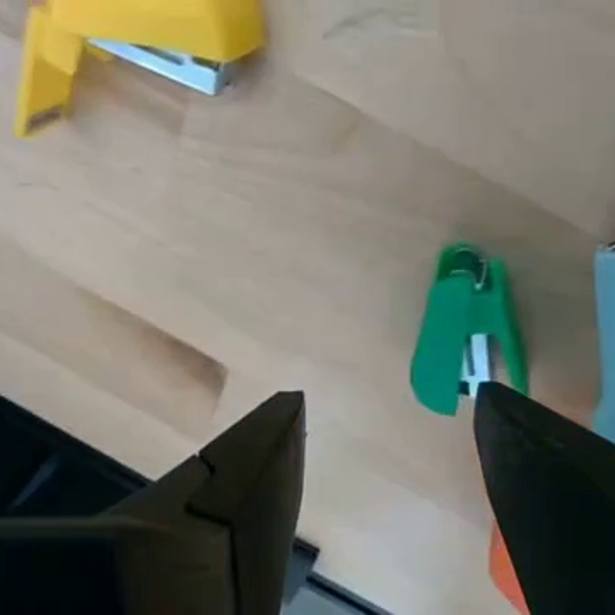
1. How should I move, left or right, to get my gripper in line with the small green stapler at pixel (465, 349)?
right
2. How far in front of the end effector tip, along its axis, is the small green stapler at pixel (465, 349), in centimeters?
approximately 1.7 cm
